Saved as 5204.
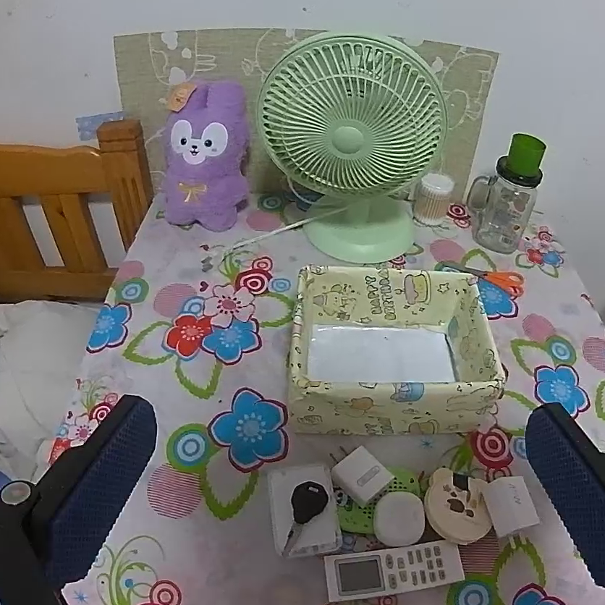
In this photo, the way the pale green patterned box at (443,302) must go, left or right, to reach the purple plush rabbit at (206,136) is left.
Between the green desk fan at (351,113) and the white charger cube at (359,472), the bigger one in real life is the green desk fan.
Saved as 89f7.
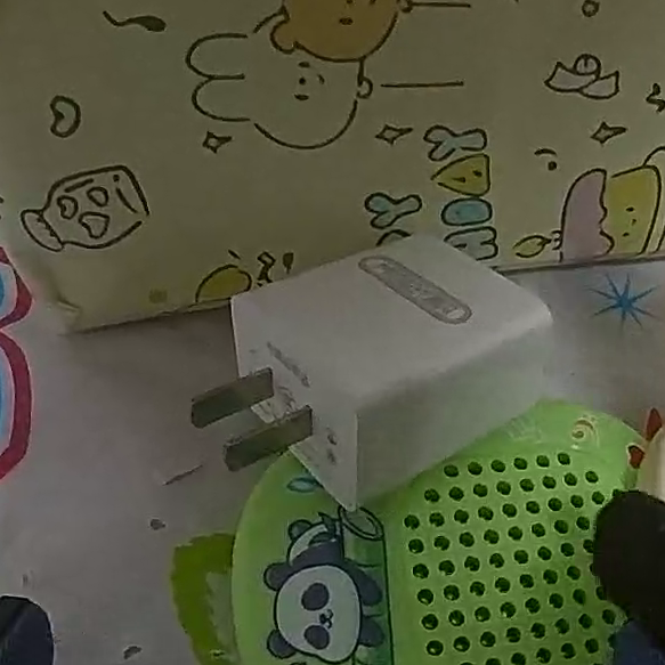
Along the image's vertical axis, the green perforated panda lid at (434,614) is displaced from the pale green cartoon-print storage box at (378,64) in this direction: down.
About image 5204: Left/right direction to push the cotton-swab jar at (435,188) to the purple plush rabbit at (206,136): left.
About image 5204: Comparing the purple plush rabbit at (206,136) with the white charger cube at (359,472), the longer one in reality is the purple plush rabbit.
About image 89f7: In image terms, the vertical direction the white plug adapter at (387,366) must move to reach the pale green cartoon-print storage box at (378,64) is up.
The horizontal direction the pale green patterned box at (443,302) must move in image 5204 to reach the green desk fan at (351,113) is left.
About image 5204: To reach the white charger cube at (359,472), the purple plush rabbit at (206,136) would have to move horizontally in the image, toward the right.
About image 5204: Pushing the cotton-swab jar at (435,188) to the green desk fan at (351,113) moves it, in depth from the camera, closer
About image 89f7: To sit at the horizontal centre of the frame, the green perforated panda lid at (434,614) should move left.
